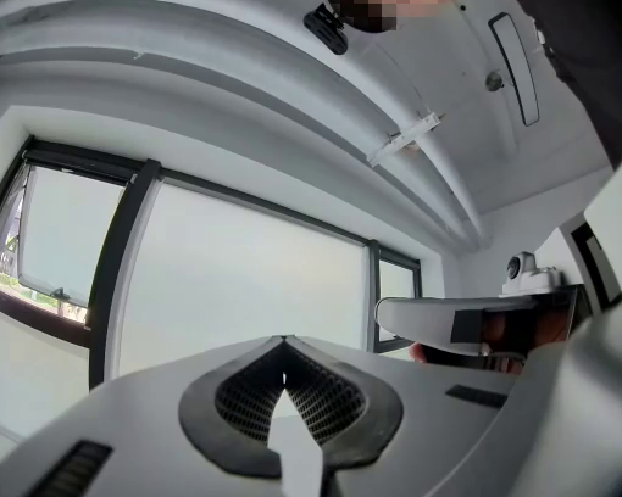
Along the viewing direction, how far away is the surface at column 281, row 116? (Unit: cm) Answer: 72.3
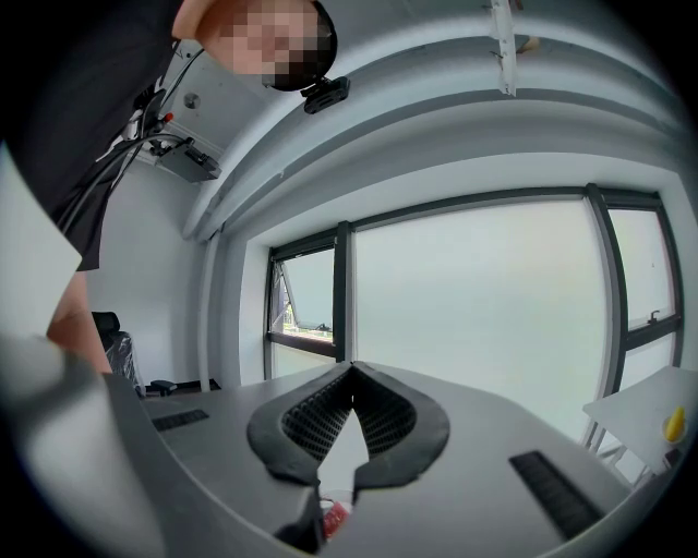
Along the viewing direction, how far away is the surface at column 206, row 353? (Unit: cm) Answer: 138.3
